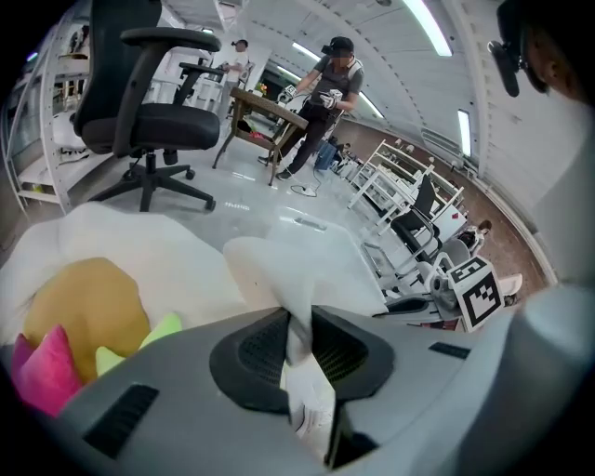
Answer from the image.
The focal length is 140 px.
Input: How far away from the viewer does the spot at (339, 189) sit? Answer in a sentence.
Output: The camera is separated from the spot at (339, 189) by 300.9 cm.
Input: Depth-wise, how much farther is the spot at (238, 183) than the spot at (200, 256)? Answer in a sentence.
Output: The depth gap between the spot at (200, 256) and the farther spot at (238, 183) is 75.9 cm.
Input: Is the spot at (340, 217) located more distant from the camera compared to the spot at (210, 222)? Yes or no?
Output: yes
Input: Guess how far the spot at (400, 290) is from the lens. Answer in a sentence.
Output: Seen from the camera, the spot at (400, 290) lies at a depth of 124.1 cm.
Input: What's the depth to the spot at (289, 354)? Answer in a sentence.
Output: The scene depth at the spot at (289, 354) is 9.5 cm.
